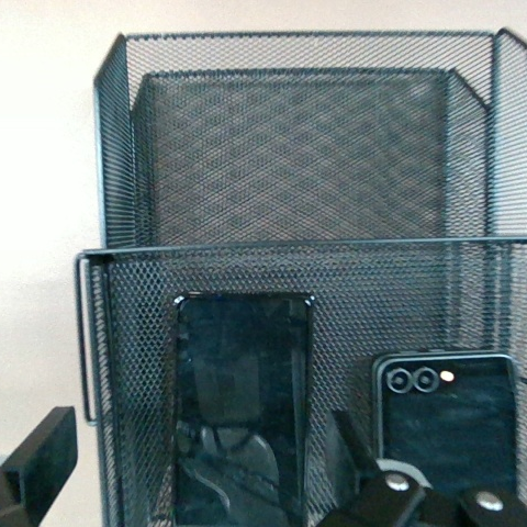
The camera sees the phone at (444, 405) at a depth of 21.4 cm.
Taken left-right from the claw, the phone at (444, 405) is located 11.8 cm to the right.
